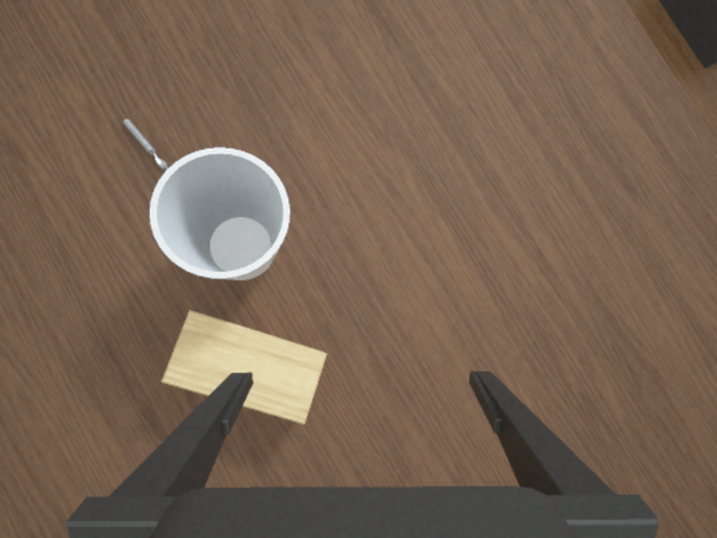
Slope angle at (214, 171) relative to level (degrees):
83
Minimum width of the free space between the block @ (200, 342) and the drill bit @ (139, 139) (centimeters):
8.4
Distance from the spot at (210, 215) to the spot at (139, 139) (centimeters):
7.9
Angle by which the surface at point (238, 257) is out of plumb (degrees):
90
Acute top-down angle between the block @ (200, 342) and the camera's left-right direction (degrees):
17
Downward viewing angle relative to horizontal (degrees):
77
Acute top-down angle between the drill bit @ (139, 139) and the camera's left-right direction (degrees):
49
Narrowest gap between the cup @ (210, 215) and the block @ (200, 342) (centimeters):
2.3
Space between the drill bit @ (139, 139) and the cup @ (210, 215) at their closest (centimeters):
3.1
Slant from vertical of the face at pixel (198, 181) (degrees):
7
